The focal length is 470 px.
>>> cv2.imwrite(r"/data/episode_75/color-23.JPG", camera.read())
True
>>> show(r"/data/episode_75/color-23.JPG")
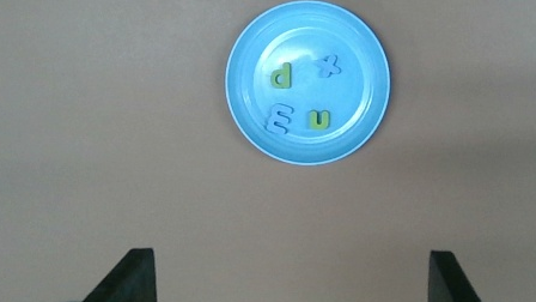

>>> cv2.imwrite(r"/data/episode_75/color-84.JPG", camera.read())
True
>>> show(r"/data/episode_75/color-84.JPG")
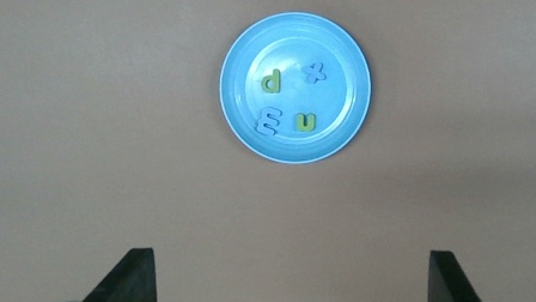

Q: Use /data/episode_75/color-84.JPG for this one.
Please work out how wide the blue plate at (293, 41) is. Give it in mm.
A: 202
